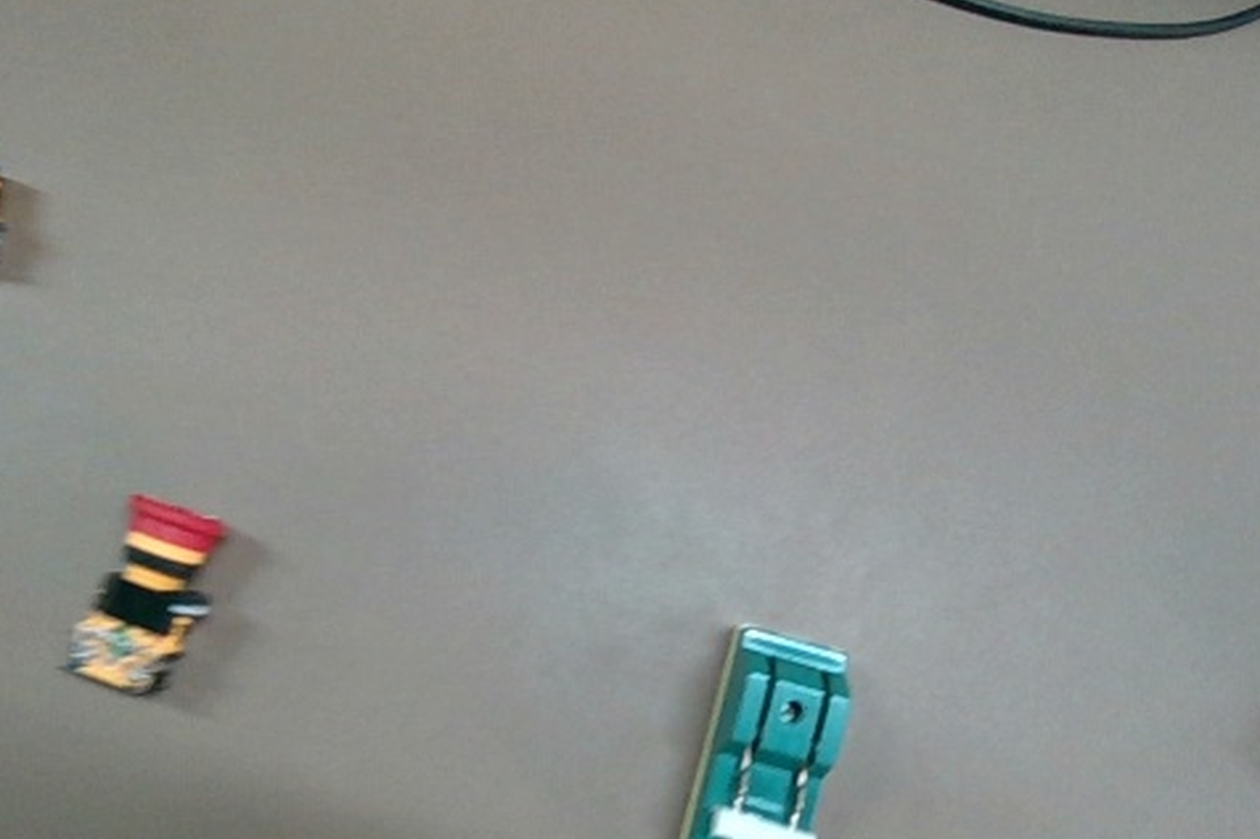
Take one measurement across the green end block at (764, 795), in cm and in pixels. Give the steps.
True size ≈ 4.5 cm
Endpoints: (697, 778), (812, 808)
Size in pixels = √((812 − 697)² + (808 − 778)²) = 119 px
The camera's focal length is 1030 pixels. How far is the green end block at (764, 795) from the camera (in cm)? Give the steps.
Depth = focal length × true size ÷ size in pixels = 1030 × 4.5 ÷ 119 = 38.9 cm
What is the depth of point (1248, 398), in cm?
45.7
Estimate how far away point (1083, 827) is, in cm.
43.0
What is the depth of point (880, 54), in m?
0.470
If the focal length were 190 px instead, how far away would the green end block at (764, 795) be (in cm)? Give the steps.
Depth = focal length × true size ÷ size in pixels = 190 × 4.5 ÷ 119 = 7.2 cm
